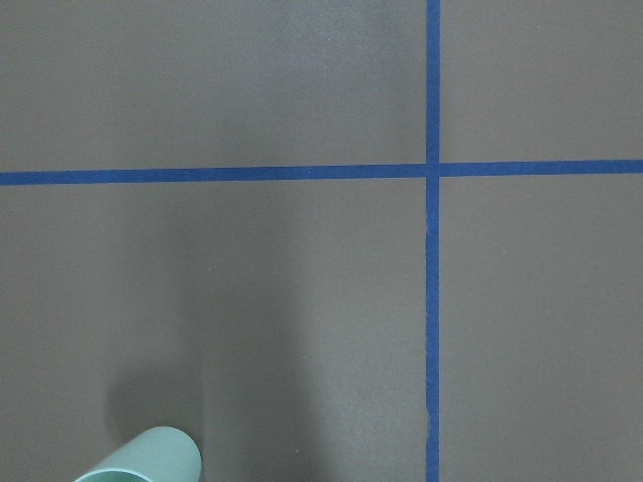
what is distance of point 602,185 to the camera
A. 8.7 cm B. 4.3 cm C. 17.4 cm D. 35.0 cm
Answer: D
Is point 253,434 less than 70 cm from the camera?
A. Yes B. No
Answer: A
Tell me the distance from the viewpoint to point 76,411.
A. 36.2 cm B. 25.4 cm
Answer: A
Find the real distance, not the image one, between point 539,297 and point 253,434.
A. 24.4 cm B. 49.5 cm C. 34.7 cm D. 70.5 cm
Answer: A
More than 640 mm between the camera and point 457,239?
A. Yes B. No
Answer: B
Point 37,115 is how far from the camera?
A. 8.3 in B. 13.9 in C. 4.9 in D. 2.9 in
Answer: B
